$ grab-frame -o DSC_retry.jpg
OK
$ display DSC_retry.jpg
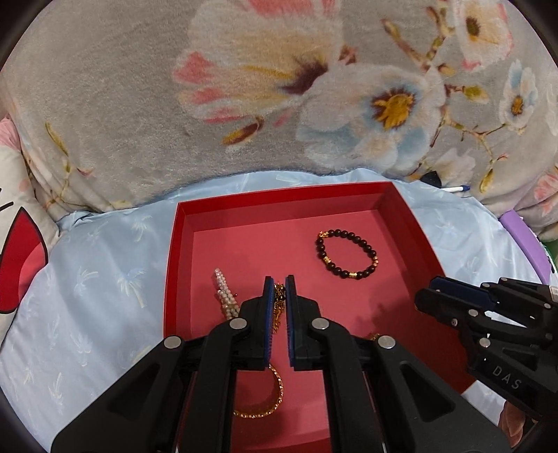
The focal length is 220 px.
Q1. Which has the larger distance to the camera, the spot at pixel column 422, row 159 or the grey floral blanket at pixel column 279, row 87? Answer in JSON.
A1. {"result": "spot at pixel column 422, row 159"}

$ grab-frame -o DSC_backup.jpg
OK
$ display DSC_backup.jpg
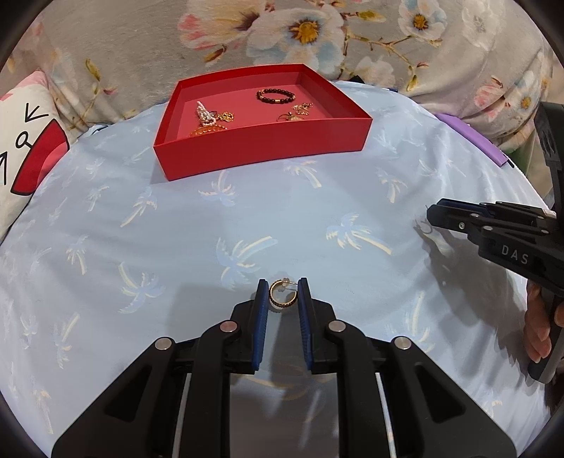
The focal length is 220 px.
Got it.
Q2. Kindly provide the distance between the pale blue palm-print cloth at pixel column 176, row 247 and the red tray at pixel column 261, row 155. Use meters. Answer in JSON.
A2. {"result_m": 0.129}

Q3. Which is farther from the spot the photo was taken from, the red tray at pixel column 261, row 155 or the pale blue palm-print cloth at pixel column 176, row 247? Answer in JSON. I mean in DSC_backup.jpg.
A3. {"result": "red tray"}

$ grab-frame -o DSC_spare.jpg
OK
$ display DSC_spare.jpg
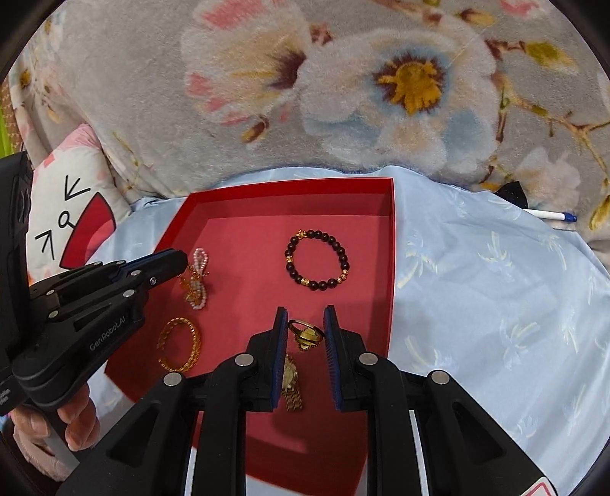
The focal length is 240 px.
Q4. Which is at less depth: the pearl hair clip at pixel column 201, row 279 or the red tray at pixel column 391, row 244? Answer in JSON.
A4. {"result": "red tray"}

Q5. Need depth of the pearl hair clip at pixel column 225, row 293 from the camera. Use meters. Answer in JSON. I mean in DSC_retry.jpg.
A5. {"result_m": 0.178}

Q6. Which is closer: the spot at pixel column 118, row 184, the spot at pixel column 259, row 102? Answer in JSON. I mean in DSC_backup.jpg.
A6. {"result": "spot at pixel column 118, row 184"}

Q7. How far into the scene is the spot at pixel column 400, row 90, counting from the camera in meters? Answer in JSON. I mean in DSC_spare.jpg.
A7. {"result_m": 0.173}

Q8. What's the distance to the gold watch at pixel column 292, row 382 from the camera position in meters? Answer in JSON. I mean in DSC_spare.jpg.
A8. {"result_m": 0.155}

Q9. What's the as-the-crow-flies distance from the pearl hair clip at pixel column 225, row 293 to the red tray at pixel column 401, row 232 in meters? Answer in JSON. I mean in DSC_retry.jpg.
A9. {"result_m": 0.198}

